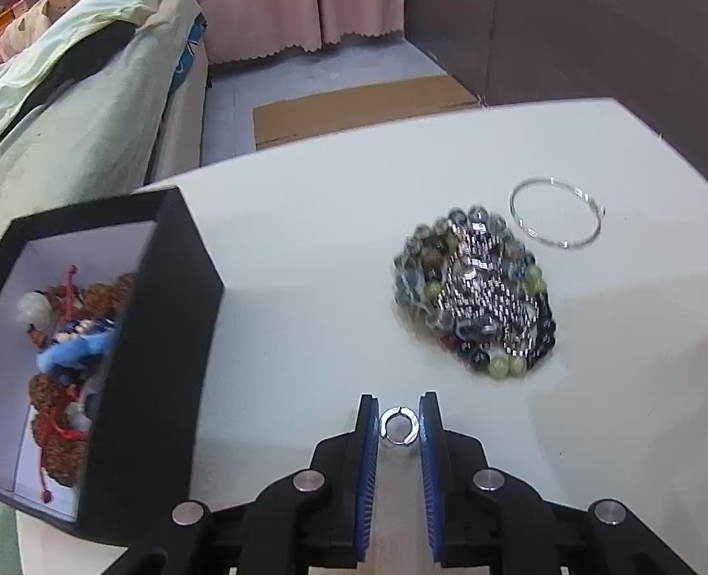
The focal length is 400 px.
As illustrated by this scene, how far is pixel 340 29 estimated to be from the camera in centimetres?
138.8

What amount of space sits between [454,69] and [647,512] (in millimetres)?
1418

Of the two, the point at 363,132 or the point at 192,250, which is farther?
the point at 363,132

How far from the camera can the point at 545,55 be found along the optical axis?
29.76 inches

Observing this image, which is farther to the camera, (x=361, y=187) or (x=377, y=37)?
(x=377, y=37)

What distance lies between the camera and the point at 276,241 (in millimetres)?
195

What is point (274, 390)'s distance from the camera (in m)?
0.148

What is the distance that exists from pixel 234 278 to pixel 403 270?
7.9cm

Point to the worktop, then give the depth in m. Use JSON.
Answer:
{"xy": [626, 376], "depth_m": 0.133}

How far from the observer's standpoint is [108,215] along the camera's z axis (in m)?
0.141

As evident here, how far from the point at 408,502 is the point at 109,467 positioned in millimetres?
94

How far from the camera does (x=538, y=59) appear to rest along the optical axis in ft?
2.591

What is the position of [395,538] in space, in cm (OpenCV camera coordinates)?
(1.2, 8.2, 11.2)

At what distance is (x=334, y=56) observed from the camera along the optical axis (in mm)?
1448

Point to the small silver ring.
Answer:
(399, 428)

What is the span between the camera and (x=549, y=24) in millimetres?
695

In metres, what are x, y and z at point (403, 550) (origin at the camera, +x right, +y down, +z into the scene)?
(0.014, 0.085, 0.109)

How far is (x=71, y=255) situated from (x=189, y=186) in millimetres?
95

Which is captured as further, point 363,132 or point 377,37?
point 377,37
